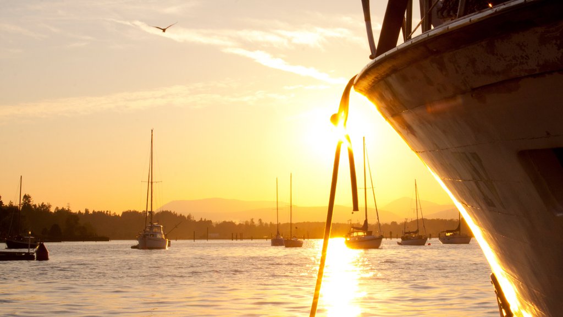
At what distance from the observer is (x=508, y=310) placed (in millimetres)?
7535

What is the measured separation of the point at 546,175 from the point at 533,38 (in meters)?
1.09

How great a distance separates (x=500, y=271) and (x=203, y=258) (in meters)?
55.7

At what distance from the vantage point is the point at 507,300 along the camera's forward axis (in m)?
7.27

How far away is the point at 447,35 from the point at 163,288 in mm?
23705

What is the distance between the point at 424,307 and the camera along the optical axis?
1830cm

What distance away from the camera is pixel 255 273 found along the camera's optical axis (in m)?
35.3

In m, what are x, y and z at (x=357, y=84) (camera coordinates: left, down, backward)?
(-0.70, -0.68, -5.92)

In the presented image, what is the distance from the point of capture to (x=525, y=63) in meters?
3.77

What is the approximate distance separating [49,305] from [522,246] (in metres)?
17.5

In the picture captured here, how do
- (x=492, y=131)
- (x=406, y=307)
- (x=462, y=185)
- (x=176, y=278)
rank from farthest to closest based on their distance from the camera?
(x=176, y=278)
(x=406, y=307)
(x=462, y=185)
(x=492, y=131)

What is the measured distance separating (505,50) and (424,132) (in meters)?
1.65

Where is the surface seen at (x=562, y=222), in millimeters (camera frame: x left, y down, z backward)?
(-1907, 431, -4355)

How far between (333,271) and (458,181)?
3337 centimetres

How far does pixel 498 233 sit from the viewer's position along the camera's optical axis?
18.0ft

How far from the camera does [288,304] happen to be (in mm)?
19438

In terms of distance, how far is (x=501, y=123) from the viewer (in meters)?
4.28

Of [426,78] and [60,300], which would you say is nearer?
[426,78]

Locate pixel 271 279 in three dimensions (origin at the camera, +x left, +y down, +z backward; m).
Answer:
(0.49, 5.80, -30.88)

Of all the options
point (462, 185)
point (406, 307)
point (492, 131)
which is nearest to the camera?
point (492, 131)

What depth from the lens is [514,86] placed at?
3.95 metres

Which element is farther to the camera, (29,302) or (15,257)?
(15,257)

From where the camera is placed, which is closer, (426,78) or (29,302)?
(426,78)
